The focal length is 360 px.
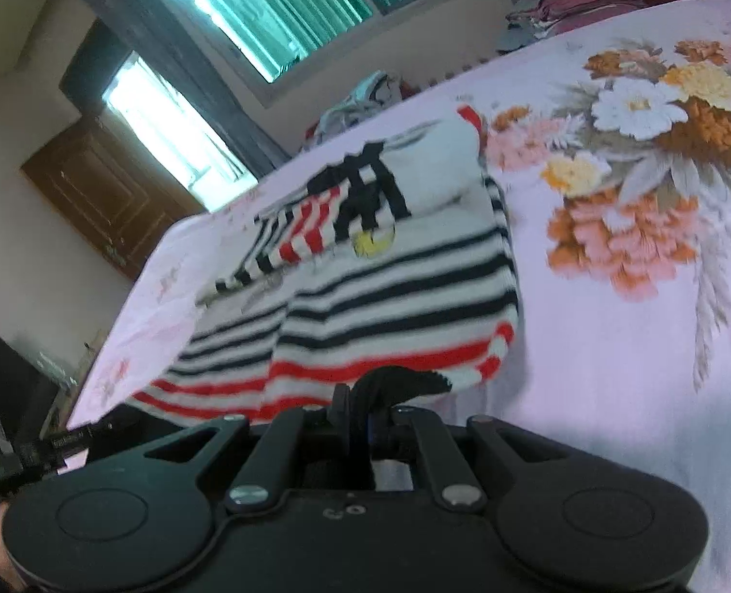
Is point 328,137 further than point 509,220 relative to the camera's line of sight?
Yes

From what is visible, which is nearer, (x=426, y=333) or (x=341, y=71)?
(x=426, y=333)

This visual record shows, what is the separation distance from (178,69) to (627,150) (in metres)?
2.242

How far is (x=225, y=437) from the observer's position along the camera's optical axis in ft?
0.244

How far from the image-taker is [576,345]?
0.589ft

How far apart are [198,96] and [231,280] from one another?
190.3cm

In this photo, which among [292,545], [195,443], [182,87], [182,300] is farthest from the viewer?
[182,87]

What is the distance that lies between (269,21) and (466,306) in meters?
2.983

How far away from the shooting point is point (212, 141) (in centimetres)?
357.4

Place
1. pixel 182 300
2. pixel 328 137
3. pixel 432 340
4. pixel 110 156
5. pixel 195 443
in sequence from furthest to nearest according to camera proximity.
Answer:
pixel 110 156
pixel 328 137
pixel 182 300
pixel 432 340
pixel 195 443

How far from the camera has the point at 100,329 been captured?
1.847 meters

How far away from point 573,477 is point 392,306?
228mm

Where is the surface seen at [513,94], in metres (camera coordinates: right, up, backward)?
(0.211, 0.289, -0.424)

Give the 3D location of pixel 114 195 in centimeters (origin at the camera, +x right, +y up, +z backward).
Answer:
(-178.4, 73.9, -204.4)

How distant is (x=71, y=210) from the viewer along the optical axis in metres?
1.744

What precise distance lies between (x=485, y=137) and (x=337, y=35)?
180.6 centimetres

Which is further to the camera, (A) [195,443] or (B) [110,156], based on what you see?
(B) [110,156]

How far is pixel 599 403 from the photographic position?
0.150 m

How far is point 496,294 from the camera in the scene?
228 millimetres

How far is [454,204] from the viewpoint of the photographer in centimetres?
32.1

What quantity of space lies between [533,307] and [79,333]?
2.428 metres

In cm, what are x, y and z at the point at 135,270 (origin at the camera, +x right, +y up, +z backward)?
(-157.5, 18.9, -210.1)

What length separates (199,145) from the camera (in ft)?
11.887
